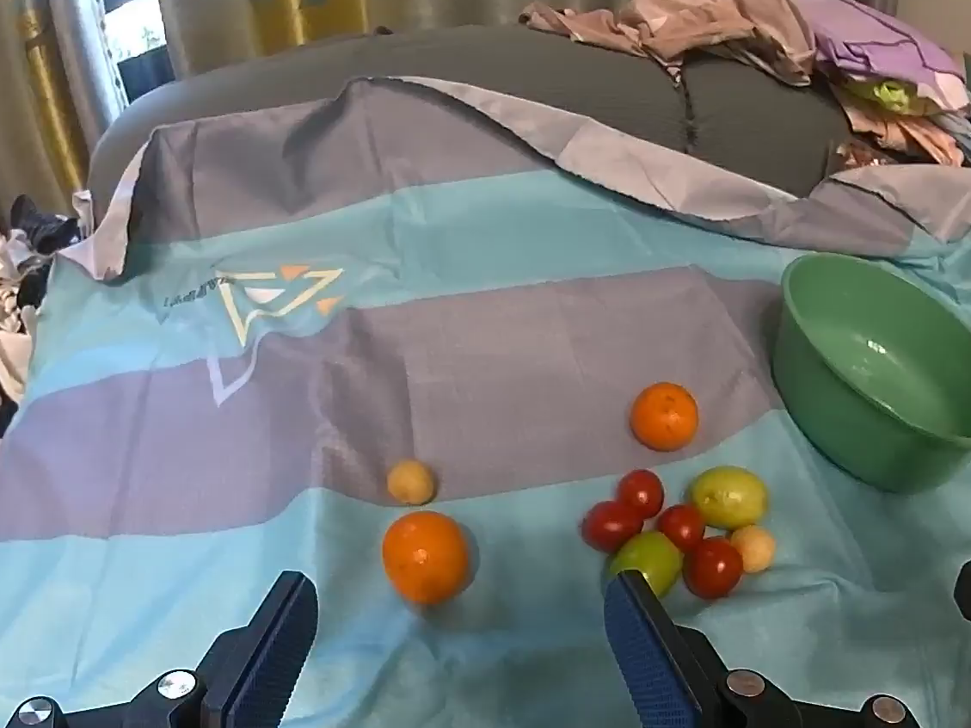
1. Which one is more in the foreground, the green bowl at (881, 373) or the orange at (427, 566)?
The orange.
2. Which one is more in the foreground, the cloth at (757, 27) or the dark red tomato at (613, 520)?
The dark red tomato.
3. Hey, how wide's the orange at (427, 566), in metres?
Around 0.04 m.
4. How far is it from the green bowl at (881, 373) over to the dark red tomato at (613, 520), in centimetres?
Around 30 cm.
